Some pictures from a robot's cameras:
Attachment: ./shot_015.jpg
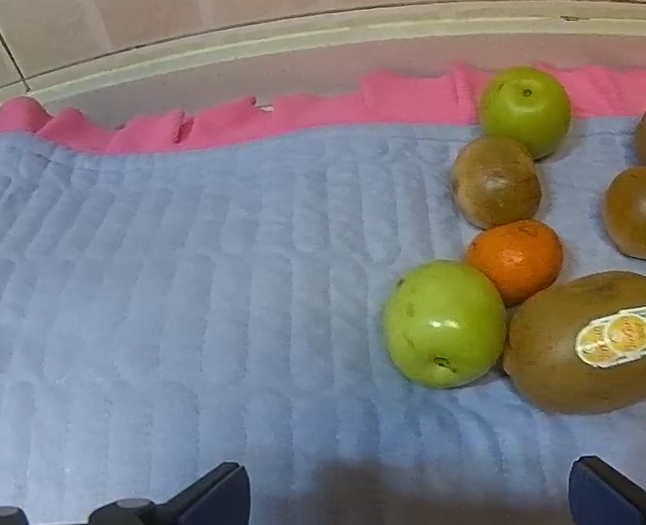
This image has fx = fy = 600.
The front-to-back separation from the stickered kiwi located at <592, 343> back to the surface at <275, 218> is 0.08 m.
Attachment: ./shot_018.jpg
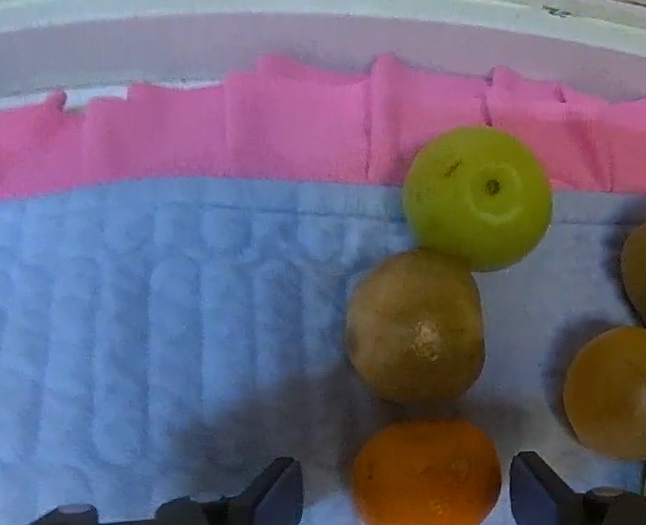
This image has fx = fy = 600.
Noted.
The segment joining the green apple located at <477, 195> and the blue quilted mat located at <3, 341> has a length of 0.14 m.
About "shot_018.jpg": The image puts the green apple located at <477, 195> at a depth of 0.16 m.
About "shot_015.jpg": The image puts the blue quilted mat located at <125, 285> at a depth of 0.23 m.
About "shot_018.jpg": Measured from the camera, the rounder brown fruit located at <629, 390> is 0.15 m away.
